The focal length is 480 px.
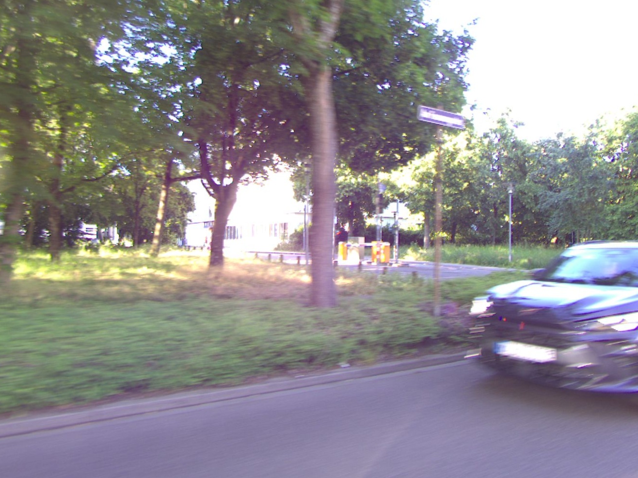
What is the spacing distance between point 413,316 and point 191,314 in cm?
302

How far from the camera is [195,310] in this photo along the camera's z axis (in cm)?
633

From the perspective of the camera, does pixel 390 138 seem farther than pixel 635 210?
No

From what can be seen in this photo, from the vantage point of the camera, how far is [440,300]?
7.71 metres

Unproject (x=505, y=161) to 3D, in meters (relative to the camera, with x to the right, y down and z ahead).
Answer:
(14.18, -5.76, 37.56)

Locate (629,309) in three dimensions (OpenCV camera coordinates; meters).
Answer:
(2.86, 0.63, 4.63)

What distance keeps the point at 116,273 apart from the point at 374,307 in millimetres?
8616

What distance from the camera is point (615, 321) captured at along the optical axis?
4.65 m

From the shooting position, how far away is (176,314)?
6010 mm

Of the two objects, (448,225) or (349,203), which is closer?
(349,203)

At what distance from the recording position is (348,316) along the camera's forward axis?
21.7 ft

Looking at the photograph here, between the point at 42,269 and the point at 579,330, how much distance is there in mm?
13404

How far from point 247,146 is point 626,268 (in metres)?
11.0

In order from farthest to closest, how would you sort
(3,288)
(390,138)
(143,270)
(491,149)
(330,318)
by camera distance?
(491,149) → (390,138) → (143,270) → (3,288) → (330,318)

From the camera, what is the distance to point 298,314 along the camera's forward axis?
645 cm

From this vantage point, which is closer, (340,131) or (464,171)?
(340,131)

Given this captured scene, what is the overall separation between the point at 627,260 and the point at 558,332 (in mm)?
2246

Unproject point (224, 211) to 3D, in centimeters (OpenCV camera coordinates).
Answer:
(-299, -82, 1487)

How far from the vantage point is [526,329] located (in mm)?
5288

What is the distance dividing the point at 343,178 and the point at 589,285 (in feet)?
101

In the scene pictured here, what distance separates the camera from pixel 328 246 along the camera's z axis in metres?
7.33

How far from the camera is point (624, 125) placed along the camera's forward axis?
26079 millimetres

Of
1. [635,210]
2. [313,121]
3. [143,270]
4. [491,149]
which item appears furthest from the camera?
[491,149]
